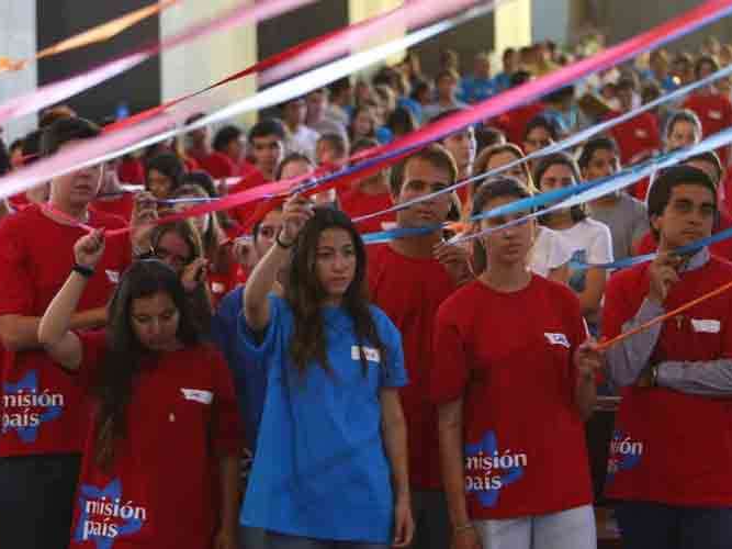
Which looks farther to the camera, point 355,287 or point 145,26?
point 145,26

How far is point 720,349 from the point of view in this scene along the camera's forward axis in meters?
8.97

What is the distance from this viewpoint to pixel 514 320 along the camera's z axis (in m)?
8.64

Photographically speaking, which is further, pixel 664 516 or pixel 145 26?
pixel 145 26

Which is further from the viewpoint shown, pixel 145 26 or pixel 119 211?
pixel 145 26

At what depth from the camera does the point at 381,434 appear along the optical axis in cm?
856

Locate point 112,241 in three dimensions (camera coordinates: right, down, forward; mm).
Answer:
(-824, -109, 9418)

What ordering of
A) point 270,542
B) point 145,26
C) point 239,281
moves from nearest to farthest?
point 270,542, point 239,281, point 145,26

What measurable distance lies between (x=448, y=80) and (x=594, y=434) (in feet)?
57.3

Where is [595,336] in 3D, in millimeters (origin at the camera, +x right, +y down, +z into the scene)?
(950, 257, 11960)

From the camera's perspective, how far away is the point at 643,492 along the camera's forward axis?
8.87 meters

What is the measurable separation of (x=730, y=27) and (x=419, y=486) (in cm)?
4880

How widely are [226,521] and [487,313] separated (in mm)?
1034

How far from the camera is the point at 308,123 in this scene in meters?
24.4

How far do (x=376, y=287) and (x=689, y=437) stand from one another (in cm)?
119

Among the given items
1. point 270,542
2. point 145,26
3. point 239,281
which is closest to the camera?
point 270,542

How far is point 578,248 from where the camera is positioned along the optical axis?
11.7 m

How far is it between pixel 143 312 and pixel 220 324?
479 mm

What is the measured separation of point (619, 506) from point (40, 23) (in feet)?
54.8

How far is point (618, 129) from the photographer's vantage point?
79.4 feet

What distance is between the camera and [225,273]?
12.2 metres

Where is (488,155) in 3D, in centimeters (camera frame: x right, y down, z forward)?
(54, -52, 1269)

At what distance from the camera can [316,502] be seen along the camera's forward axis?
826 centimetres
